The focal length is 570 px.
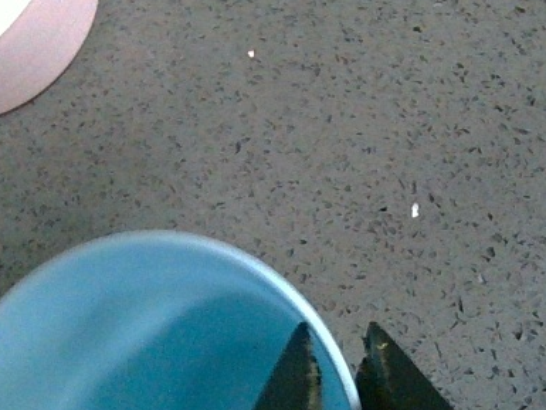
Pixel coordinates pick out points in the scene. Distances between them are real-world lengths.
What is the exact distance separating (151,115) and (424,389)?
0.151m

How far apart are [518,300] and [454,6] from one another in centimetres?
10.0

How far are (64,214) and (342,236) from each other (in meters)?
0.097

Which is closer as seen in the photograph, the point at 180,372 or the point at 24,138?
the point at 180,372

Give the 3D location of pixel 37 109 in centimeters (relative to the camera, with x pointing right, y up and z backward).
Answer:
(-8.8, 3.5, -21.1)

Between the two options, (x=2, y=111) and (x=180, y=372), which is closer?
(x=180, y=372)

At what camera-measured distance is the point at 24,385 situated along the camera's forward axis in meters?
0.115

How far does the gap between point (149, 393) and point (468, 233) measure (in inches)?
4.08

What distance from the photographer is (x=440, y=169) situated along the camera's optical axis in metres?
0.179

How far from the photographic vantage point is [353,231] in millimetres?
180

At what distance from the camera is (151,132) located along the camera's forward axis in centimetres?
20.0

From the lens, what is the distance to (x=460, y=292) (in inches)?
6.66

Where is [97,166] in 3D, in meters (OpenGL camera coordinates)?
(-0.062, 0.014, -0.201)

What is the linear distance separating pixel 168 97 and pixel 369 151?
7.4cm

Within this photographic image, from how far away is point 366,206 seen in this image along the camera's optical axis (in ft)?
0.594

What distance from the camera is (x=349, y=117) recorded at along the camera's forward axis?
18.9 cm

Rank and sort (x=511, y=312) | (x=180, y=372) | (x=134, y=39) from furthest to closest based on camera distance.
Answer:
(x=134, y=39) → (x=511, y=312) → (x=180, y=372)

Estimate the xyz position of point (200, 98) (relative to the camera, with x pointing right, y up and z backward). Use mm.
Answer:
(-26, 37, -200)

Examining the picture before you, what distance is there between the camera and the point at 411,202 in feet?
0.586

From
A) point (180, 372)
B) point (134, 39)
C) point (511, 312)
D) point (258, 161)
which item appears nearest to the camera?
point (180, 372)

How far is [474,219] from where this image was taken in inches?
6.83

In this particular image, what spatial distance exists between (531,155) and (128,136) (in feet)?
0.442

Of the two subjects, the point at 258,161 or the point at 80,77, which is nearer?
the point at 258,161
